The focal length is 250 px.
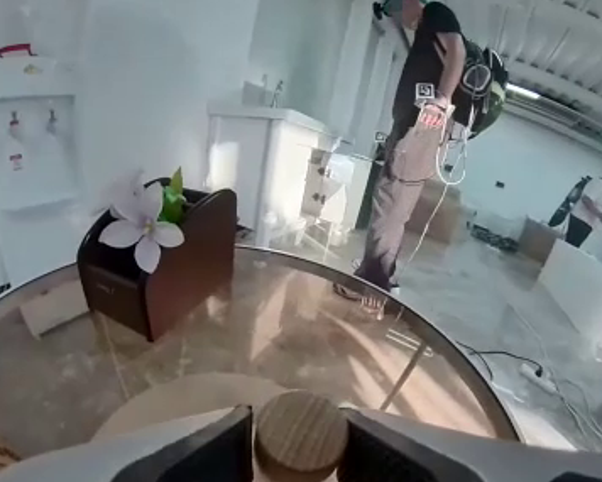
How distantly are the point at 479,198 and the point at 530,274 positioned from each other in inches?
98.55

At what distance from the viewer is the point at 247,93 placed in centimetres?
164.3

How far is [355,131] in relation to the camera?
120.94 inches

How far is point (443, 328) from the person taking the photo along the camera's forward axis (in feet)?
3.77

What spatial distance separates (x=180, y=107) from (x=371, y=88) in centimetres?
287.2

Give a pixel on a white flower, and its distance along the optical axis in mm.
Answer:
(142, 232), 189 mm

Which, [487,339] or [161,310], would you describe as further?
[487,339]

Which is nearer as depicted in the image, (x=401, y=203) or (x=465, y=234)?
(x=401, y=203)

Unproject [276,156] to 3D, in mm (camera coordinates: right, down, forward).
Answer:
(-112, -395, 1177)

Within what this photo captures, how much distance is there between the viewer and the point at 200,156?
4.426 feet

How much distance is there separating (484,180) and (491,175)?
0.557ft

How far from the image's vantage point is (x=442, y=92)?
2.873 feet

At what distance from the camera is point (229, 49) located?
1248 mm

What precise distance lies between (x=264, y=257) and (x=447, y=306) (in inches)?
54.32

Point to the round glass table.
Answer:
[43, 361]

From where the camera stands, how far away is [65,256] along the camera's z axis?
2.038 feet

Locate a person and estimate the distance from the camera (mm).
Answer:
(418, 141), 1001 mm

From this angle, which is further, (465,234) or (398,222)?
(465,234)

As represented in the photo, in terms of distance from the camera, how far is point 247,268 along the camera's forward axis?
41.2 centimetres

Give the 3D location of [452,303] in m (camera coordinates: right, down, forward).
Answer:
(0.955, 0.368, 1.429)
